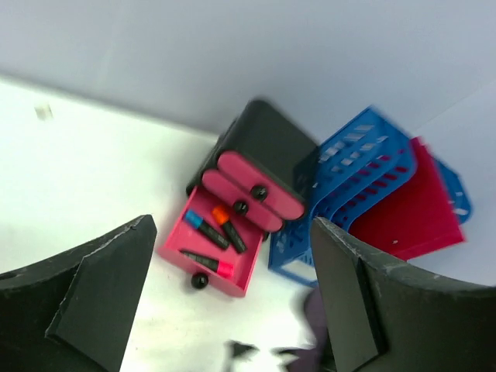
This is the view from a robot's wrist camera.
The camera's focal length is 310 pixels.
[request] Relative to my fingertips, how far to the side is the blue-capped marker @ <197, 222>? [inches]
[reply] 3.2 in left
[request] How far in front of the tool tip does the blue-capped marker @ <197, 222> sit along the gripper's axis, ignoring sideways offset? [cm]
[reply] 23.6 cm
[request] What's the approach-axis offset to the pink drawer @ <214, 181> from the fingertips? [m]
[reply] 0.281 m
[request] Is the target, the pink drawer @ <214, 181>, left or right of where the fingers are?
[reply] left
